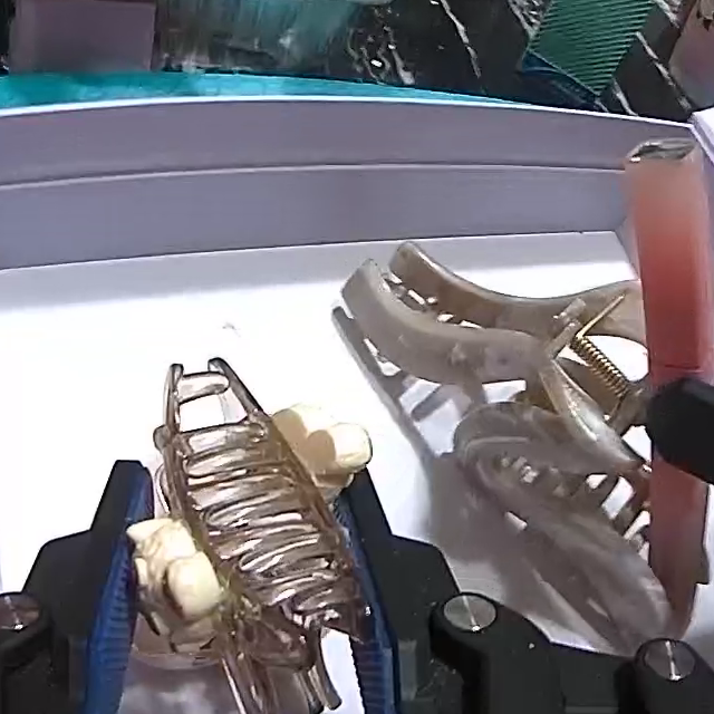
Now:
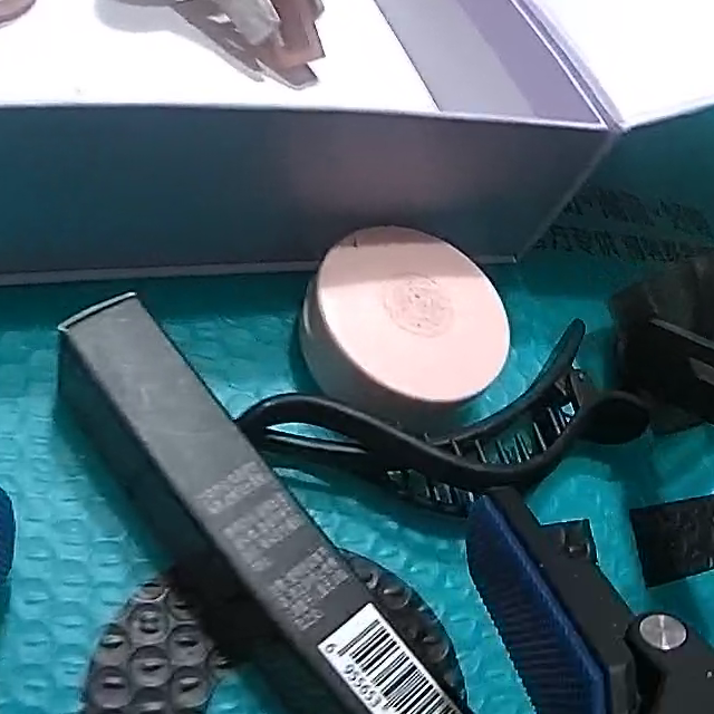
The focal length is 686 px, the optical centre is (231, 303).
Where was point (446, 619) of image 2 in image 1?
out of view
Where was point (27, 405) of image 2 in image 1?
out of view
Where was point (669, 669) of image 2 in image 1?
on the gripper
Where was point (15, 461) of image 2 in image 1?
out of view
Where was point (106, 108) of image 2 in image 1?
out of view
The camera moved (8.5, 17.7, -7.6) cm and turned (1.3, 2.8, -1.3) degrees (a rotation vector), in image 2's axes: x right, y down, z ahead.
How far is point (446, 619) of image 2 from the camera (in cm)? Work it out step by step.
Match in image 1: out of view, so can't triangulate
Depth ≈ 13.5 cm
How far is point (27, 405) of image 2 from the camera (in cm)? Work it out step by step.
Match in image 1: out of view, so can't triangulate
Depth ≈ 14.5 cm
